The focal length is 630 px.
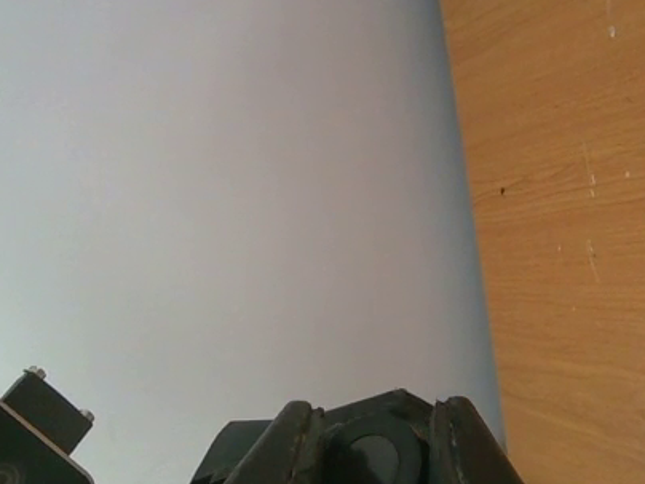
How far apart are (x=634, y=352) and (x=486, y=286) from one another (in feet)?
0.64

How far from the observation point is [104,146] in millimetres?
591

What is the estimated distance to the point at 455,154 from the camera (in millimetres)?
709

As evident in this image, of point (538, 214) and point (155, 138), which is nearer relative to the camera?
point (538, 214)

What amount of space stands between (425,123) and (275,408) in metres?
0.35

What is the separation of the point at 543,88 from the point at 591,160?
0.263ft

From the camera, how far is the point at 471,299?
0.71 m

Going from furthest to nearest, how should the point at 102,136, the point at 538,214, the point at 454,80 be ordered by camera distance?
the point at 454,80
the point at 102,136
the point at 538,214

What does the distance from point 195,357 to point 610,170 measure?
410 mm

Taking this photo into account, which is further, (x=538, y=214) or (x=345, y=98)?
(x=345, y=98)

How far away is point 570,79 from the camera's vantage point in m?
0.49

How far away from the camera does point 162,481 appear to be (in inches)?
23.93

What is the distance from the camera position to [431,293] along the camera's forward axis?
699 millimetres

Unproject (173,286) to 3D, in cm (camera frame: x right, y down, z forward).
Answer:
(-14.0, 4.2, 61.0)

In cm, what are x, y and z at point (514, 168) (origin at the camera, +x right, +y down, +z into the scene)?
(18.1, -6.9, 57.5)

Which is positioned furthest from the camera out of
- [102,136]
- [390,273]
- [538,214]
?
[390,273]

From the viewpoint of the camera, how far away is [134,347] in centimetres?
60.0

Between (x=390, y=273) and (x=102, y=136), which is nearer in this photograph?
(x=102, y=136)

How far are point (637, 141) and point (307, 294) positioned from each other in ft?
1.15

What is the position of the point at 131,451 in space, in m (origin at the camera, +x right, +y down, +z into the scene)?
(-0.174, 0.192, 0.599)

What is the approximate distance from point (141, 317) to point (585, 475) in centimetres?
43.0

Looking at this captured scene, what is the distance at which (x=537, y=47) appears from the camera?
0.52 meters

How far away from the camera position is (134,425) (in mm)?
600
